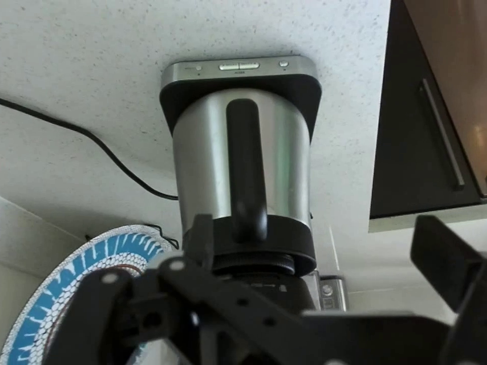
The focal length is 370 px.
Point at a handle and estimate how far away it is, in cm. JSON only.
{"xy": [246, 170], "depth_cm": 29.2}
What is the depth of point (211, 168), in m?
0.34
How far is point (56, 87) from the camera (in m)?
0.42
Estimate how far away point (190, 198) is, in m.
0.35
